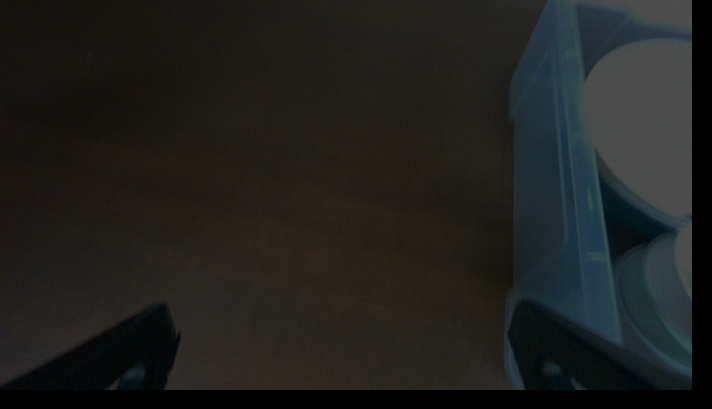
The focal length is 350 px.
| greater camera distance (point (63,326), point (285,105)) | point (285,105) |
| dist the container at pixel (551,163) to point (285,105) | 11 in |
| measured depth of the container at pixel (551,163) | 10 in |
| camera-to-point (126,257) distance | 12 in |
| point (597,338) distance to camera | 3 in |
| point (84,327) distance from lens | 11 in |
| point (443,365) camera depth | 11 in |
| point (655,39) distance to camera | 14 in |
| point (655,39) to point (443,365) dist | 15 in |
